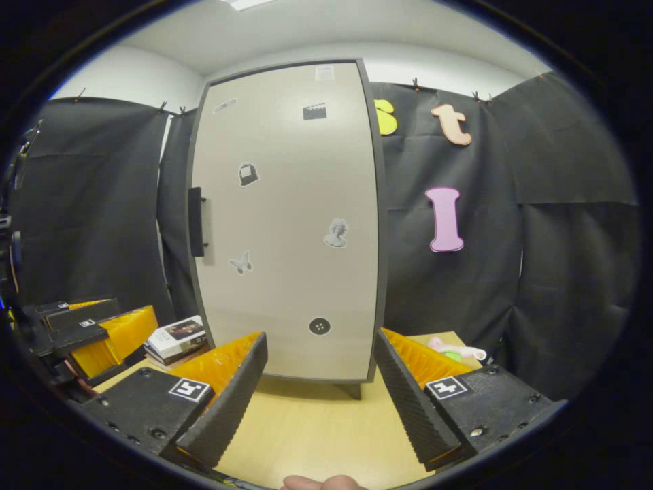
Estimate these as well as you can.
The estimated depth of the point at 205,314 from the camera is 400 mm.
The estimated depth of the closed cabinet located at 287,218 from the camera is 354 mm.
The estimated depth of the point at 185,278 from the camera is 979 mm.
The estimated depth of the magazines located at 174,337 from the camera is 530 mm.
